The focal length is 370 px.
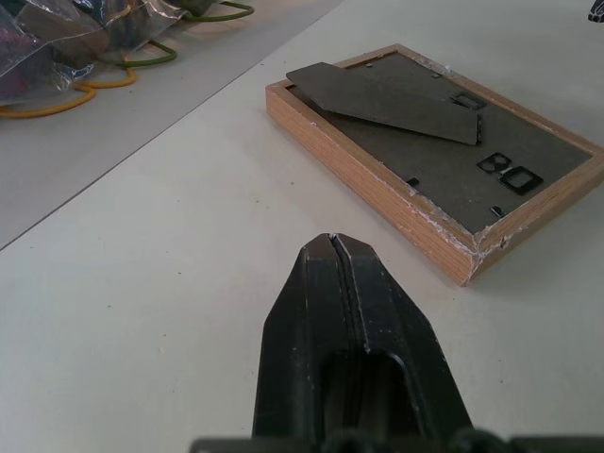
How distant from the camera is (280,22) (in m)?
0.38

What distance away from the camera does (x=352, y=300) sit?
0.217 feet

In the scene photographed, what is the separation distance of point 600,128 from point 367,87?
6.75 inches

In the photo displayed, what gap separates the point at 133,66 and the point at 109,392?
27.9 cm

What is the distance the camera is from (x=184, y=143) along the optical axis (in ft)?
0.83

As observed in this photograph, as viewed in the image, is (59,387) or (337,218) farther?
(337,218)

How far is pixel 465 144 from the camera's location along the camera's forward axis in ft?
0.72

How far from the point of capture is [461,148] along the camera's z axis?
218 mm

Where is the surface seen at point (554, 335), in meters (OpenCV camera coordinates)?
(0.111, 0.047, 0.161)

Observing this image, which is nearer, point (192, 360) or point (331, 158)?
point (192, 360)

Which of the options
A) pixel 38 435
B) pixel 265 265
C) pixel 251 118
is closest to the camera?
pixel 38 435

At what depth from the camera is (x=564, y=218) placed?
206mm

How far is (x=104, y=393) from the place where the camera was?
144 millimetres

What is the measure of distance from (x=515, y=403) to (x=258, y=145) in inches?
7.72

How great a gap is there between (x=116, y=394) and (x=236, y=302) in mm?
59

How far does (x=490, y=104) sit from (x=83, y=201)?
0.878 ft

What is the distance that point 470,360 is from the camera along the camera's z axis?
15.4 cm

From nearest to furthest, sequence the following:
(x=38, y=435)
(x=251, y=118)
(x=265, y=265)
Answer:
(x=38, y=435) → (x=265, y=265) → (x=251, y=118)

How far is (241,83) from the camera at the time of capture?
11.82 inches

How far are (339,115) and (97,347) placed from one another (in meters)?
0.18

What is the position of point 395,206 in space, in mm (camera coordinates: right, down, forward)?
(48, -11, 193)

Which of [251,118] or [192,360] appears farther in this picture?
[251,118]

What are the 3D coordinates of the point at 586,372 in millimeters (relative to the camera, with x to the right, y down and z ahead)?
(117, 59, 151)
